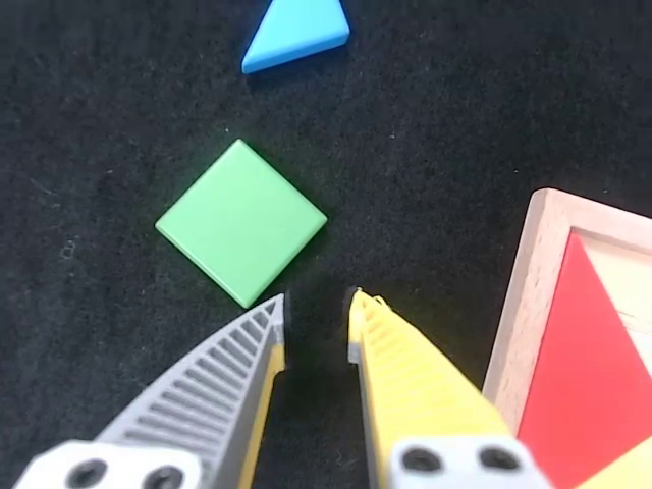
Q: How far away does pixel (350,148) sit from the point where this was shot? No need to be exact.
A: About 15 centimetres.
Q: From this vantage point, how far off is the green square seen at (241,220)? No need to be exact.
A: About 13 centimetres.
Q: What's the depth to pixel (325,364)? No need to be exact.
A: About 14 centimetres.
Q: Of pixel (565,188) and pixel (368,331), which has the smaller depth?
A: Pixel (368,331).
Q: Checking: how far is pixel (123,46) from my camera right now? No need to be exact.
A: About 14 centimetres.
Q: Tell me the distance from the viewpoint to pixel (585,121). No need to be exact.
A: About 16 centimetres.
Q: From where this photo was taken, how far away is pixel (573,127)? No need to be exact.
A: About 15 centimetres.
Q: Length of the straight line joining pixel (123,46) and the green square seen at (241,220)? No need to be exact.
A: About 6 centimetres.
